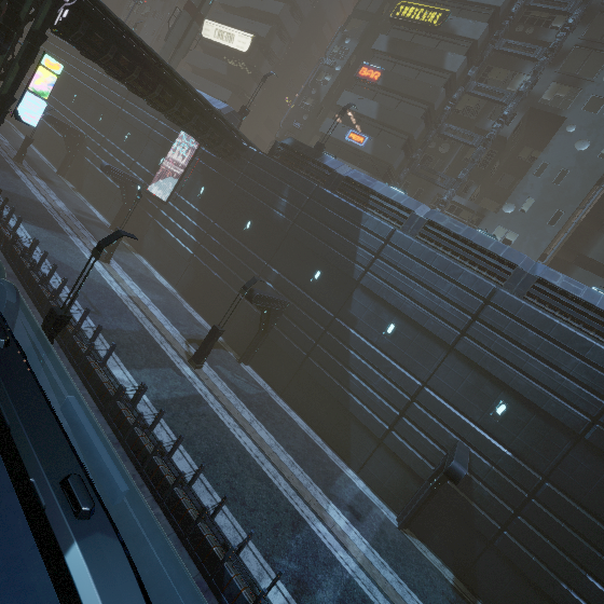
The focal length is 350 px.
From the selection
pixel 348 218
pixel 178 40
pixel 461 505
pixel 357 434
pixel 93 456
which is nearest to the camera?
pixel 93 456

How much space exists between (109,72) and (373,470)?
2486 centimetres

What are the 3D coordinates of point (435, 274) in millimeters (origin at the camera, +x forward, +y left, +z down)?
(17722, -6914, -1455)

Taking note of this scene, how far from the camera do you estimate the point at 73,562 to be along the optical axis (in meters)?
3.25

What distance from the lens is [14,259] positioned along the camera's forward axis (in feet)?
53.3

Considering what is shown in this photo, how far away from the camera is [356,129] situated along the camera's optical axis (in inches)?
1261

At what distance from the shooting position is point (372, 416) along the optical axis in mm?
18248

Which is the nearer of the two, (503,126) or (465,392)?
(465,392)

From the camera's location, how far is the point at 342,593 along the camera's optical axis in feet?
37.5

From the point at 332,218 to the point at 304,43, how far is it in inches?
1542

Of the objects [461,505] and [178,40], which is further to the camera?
[178,40]

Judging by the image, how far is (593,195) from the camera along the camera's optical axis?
2564 centimetres

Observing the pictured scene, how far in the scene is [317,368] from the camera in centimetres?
2001

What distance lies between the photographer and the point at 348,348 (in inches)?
763

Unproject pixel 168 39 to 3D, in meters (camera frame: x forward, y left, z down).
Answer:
(35.42, 13.93, -27.57)

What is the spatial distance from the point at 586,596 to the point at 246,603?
14004mm

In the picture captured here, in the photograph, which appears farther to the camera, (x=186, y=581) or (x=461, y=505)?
(x=461, y=505)

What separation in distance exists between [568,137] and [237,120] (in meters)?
26.7

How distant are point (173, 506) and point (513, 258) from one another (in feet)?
57.6

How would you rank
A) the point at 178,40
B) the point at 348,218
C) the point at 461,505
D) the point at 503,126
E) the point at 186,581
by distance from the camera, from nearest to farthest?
the point at 186,581
the point at 461,505
the point at 348,218
the point at 503,126
the point at 178,40

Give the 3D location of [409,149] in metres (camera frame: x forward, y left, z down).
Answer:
(31.05, -9.88, -14.07)

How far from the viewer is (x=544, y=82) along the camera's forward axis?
27.7 m

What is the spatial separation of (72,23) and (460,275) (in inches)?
823
